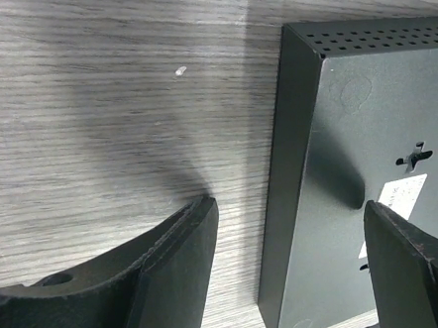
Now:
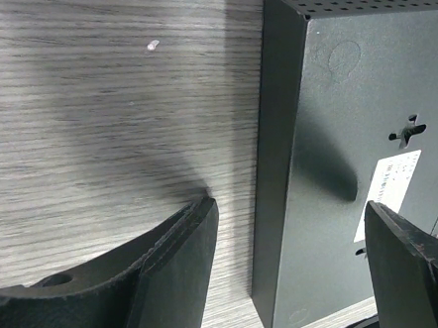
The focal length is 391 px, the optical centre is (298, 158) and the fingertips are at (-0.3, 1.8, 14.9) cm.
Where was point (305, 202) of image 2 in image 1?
[314, 219]
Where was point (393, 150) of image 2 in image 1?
[400, 174]
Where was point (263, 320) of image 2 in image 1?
[267, 326]
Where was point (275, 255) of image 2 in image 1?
[283, 265]
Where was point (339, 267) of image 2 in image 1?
[344, 280]
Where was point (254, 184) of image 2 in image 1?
[266, 198]
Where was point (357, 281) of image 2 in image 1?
[360, 294]
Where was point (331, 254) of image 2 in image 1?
[337, 268]
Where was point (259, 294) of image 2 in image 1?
[265, 301]
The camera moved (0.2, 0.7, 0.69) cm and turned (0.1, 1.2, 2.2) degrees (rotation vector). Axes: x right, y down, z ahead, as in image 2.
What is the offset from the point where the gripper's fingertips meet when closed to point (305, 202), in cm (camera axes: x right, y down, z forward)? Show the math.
Same point in image 1: (314, 219)
Lens distortion: small
With the camera's turn undone = (314, 219) rotated by (-0.1, -1.2, -2.2) degrees = (308, 219)
Shift in y = 219 - 202 = 17 px
Pixels from centre = 219 - 158 = 61 px
Depth = (focal length * move down - pixels from centre * move ahead) / shift = (391 * 0.7 - 61 * 0.69) / 17 = (273.7 - 42.09) / 17 = 231.61 / 17 = 13.6 cm
Right of the camera = (x - centre x) * depth / focal length = (305 - 298) * 13.6 / 391 = 0.2 cm
Down from the camera = (y - centre y) * depth / focal length = (202 - 158) * 13.6 / 391 = 1.5 cm
Offset = (right, down, depth) - fingertips = (0.2, 1.5, 13.6) - (-0.3, 1.8, 14.9) = (0.5, -0.3, -1.3) cm
Would closing now pinch that exact spot? maybe
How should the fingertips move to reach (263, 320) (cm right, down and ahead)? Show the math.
Same point in image 1: (267, 326)
Lens distortion: small
With the camera's turn undone = (267, 326) rotated by (-0.1, -1.2, -2.2) degrees = (265, 328)
Shift in y = 328 - 320 = 8 px, too small to triangulate
Depth ≈ 19.0 cm
Right of the camera = (x - centre x) * depth / focal length = (263 - 298) * 19.0 / 391 = -1.7 cm
Down from the camera = (y - centre y) * depth / focal length = (320 - 158) * 19.0 / 391 = 7.9 cm
Offset = (right, down, depth) - fingertips = (-1.7, 7.9, 19.0) - (-0.3, 1.8, 14.9) = (-1.4, 6.1, 4.1) cm
Would closing now pinch that exact spot? no
